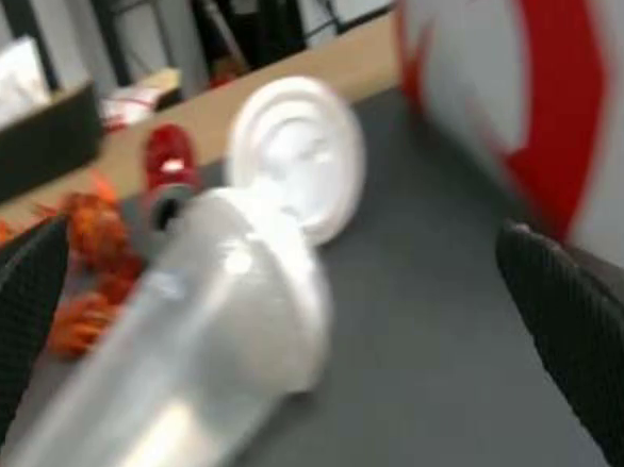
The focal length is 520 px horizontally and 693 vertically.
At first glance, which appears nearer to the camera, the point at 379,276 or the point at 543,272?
the point at 543,272

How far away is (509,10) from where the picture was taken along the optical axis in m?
0.28

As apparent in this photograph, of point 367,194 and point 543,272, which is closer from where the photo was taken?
point 543,272

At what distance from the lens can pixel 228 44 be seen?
101.11 inches

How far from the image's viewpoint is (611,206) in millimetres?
252

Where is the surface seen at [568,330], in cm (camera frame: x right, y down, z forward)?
(4.8, 1.4, 10.6)

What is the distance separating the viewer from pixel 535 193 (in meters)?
0.31

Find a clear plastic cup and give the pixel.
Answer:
(194,355)

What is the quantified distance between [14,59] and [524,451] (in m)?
0.71

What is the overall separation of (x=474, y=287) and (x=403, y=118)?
0.690 feet

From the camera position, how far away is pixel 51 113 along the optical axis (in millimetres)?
645

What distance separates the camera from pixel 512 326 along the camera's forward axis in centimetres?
27.1

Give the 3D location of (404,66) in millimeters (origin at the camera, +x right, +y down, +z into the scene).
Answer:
(80, -111, 469)

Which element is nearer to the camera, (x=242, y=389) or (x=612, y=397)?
(x=612, y=397)

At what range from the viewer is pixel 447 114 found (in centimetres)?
40.2

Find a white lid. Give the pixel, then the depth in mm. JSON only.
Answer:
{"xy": [295, 155], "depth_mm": 360}

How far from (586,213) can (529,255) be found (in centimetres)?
17.8

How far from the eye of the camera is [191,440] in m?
0.23

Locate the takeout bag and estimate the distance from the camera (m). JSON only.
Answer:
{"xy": [577, 16], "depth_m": 0.236}

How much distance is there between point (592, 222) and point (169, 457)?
215mm

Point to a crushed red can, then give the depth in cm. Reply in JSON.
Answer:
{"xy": [169, 159], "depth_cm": 46.4}
